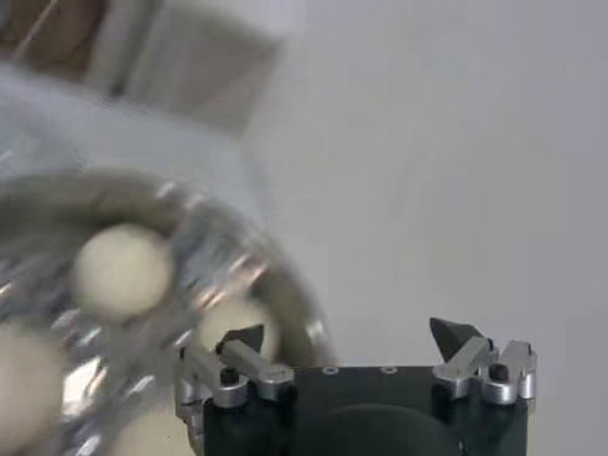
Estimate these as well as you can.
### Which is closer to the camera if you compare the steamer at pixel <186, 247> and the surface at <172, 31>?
Going with the steamer at pixel <186, 247>.

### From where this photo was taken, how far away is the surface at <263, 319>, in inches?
Estimated at 15in.

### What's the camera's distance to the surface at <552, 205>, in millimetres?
Roughly 402mm.

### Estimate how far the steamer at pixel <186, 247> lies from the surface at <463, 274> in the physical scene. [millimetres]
I'd say 310mm.

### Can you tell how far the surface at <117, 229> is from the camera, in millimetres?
Depth: 359mm.

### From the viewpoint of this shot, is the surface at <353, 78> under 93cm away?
yes

